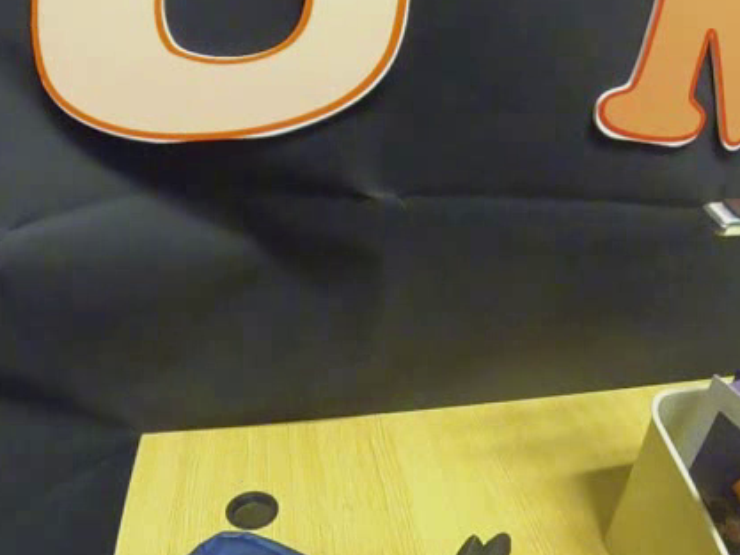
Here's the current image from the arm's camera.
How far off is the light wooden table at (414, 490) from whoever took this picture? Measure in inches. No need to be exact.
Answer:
23 inches.
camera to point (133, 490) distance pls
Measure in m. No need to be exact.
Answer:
0.59 metres.
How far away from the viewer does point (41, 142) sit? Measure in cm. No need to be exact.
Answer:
40 centimetres.
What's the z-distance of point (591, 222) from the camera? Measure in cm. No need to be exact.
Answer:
54 centimetres.
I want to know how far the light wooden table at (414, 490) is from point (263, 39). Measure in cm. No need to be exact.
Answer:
53 centimetres.
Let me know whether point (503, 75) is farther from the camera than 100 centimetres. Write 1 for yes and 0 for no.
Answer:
0
